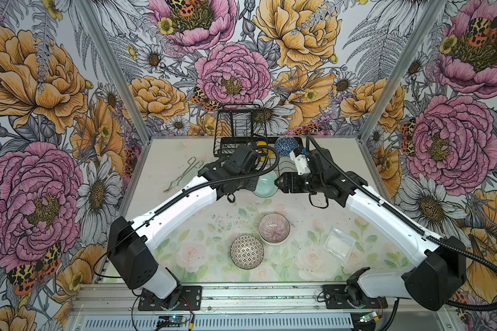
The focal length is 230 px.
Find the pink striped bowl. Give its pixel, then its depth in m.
(274, 228), 0.877 m
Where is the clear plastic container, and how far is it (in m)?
(339, 244), 0.874 m
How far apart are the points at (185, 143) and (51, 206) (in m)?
0.657
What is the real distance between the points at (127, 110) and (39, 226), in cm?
62.3
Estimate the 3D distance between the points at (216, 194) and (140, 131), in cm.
86.9
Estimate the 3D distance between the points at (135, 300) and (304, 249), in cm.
60.1
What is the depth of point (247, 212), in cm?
95.9
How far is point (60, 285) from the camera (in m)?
0.695
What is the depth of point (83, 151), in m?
0.789
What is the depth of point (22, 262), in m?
0.578
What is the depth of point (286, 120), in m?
1.198
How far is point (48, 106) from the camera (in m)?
0.651
